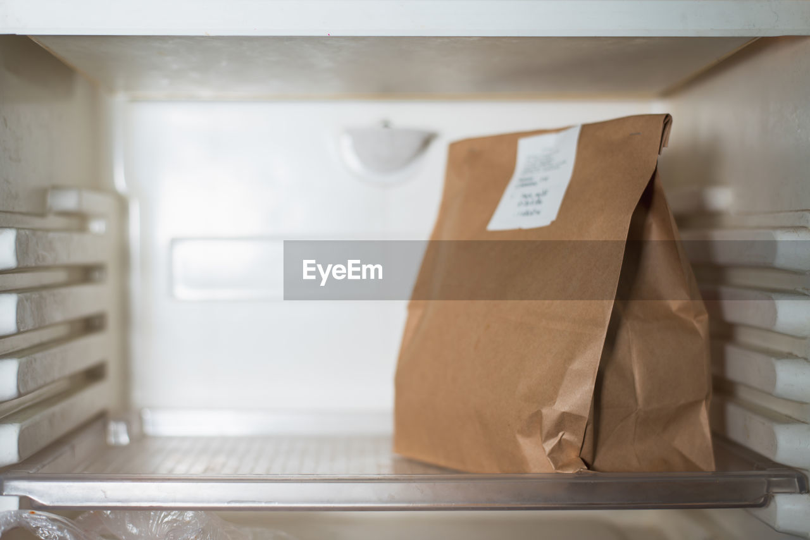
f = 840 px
The z-distance from the camera to the white dome light cover is 66.4 centimeters.
The z-distance from the camera to the white label sticker is 57.5 centimeters.
The z-distance from the camera to the brown paper bag located at [569, 324] is 51.6 centimeters.
The span of the brown paper bag located at [569, 324] from edge to edge is 18.8 centimeters.
From the image, the width of the white label sticker is estimated at 3.8 centimeters.
A ruler laid along the white label sticker would read about 8.6 centimeters.
Measured end to end, the white dome light cover is approximately 7.1 centimeters.
